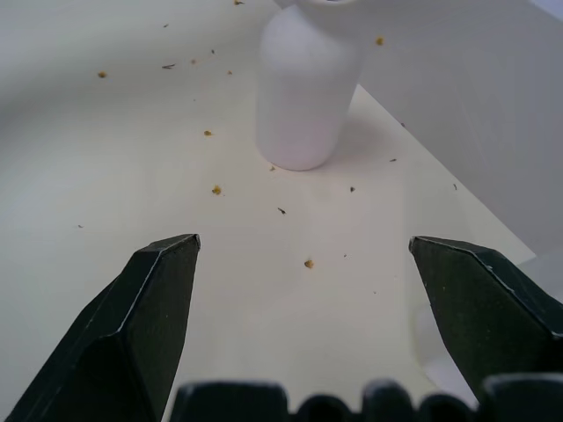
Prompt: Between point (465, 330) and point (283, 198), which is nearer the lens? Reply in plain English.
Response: Point (465, 330), I think.

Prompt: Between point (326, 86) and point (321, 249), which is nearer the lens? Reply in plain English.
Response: Point (326, 86), I think.

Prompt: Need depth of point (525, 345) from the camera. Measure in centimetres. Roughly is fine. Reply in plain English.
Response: The depth is 6 cm.

